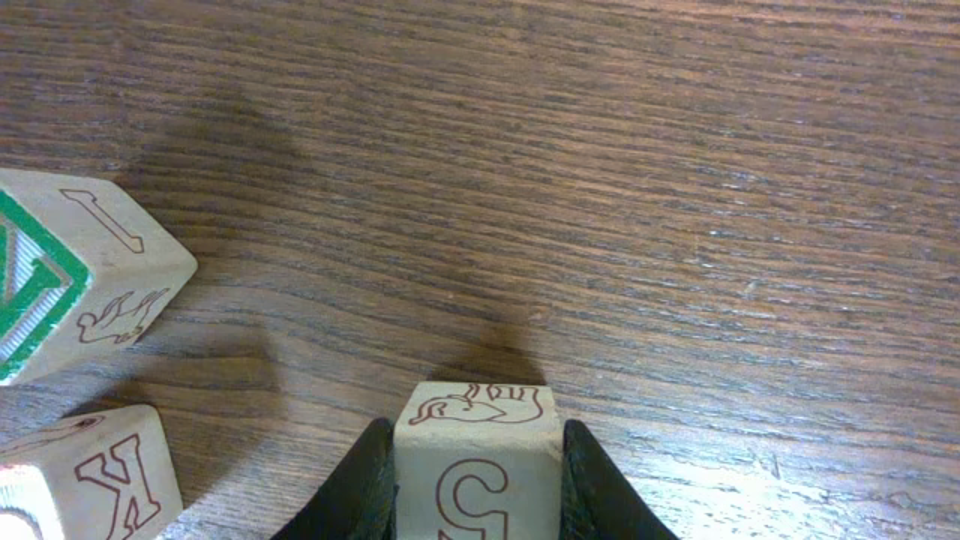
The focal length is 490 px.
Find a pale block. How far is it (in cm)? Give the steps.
Location: (477, 434)
Endpoints: (396, 461), (560, 461)
Size in pixels = 560 - 396 = 164 px
True size ≈ 2.8 cm
Depth = focal length × true size / size in pixels = 490 × 2.8 / 164 = 8.4 cm
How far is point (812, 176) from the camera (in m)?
0.111
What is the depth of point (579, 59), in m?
0.111
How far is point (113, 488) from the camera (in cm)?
10.4
